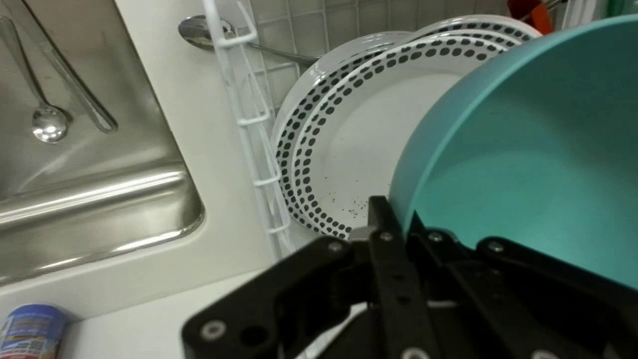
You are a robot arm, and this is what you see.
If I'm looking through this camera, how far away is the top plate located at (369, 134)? That's 352 millimetres.
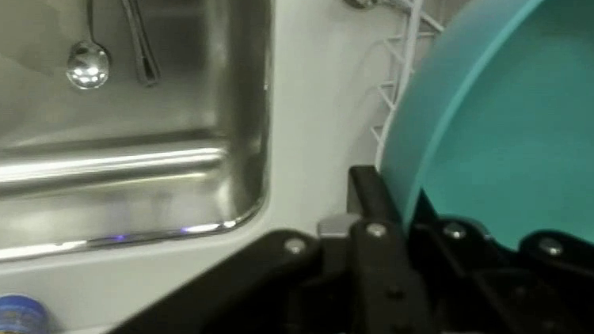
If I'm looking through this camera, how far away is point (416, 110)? That's 152 millimetres.
